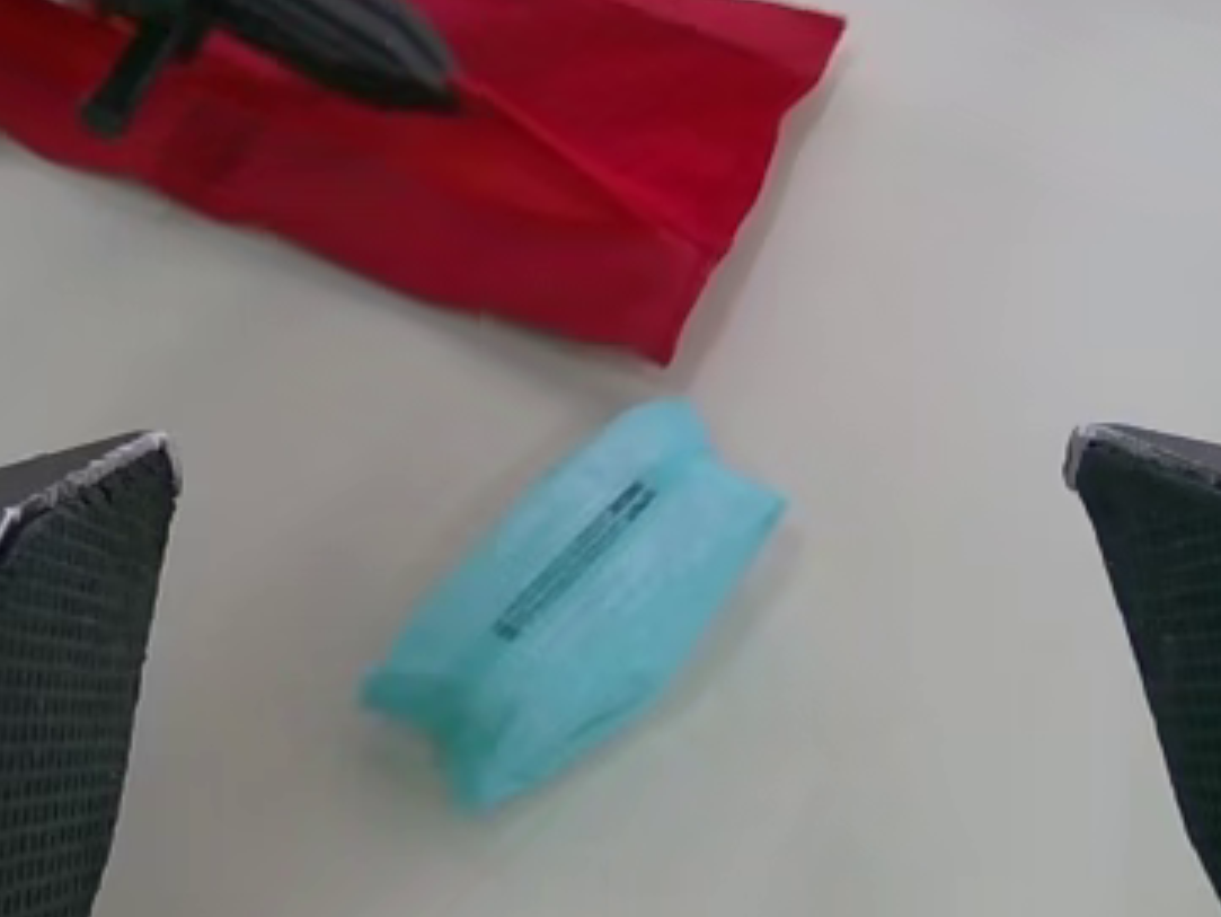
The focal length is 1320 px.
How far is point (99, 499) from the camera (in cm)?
8.7
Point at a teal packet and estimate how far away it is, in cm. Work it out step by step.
Position in the image: (583, 590)
Endpoints: (497, 525), (665, 692)
Size in pixels = sqrt((665 - 497)^2 + (692 - 525)^2) = 237 px
True size: about 5.1 cm
Depth = focal length * true size / size in pixels = 1320 * 5.1 / 237 = 28.4 cm
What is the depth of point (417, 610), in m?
0.291
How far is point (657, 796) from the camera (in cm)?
26.4
